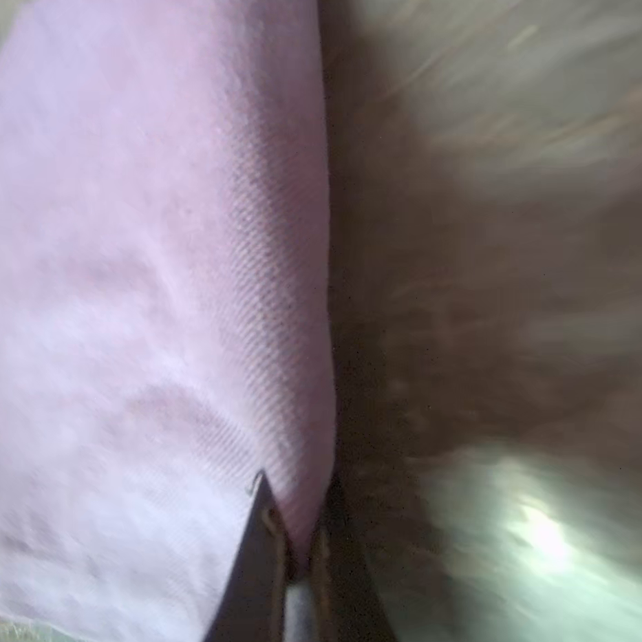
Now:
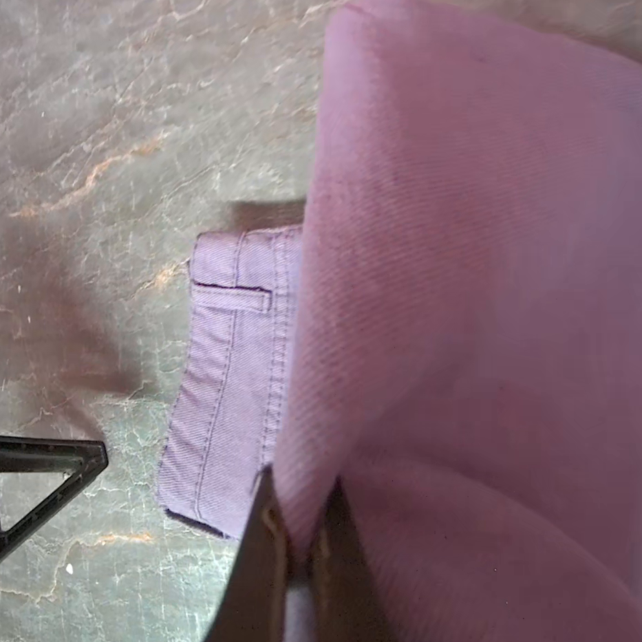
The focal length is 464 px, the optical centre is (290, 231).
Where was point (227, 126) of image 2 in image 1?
out of view
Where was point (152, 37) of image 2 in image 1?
out of view
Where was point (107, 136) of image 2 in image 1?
out of view
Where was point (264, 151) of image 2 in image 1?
out of view
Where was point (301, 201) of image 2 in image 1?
hidden
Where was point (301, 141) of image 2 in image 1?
out of view
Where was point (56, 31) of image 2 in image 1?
out of view
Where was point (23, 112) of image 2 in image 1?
out of view
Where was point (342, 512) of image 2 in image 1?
on the gripper
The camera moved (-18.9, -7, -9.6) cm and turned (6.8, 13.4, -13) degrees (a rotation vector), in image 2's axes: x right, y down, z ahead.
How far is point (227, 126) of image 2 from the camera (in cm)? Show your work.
Same point in image 1: out of view, so can't triangulate
Estimated depth ≈ 34.9 cm
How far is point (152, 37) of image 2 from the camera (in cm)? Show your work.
Same point in image 1: out of view, so can't triangulate
Estimated depth ≈ 39.2 cm
